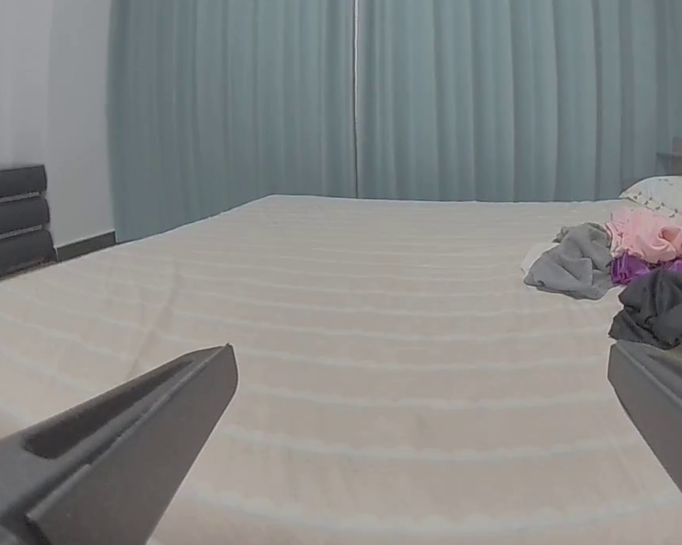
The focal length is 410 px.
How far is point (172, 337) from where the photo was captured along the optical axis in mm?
612

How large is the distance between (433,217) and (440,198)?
0.627 m

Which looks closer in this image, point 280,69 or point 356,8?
point 356,8

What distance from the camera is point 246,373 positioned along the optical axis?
0.528 metres

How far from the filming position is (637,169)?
5.240ft

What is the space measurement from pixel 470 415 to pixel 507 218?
98.6 centimetres

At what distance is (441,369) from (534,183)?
1563 mm

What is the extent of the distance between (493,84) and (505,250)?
1.127 meters

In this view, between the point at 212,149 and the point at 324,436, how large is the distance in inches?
81.78

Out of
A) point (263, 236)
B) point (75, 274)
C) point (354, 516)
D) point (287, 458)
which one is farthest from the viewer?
point (263, 236)

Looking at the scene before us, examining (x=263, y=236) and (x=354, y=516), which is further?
(x=263, y=236)

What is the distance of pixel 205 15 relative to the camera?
1.958 m

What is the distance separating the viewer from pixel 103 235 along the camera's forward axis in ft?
8.295

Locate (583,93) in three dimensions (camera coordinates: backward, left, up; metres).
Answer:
(-1.548, -1.116, 0.787)

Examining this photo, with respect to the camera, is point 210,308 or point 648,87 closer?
point 210,308

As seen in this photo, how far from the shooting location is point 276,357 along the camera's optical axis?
563 mm

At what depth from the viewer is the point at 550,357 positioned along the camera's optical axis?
1.640ft

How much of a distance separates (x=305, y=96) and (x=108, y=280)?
57.70 inches

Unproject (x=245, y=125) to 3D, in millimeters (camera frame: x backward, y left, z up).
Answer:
(-2092, 526, 753)

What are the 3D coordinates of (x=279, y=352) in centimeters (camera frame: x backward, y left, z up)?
(-57.6, 8.3, -10.9)

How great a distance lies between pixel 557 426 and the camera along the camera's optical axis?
0.384 metres

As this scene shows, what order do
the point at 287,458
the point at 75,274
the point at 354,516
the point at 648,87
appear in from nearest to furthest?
the point at 354,516, the point at 287,458, the point at 75,274, the point at 648,87

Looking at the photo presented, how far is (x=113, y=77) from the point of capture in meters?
2.258
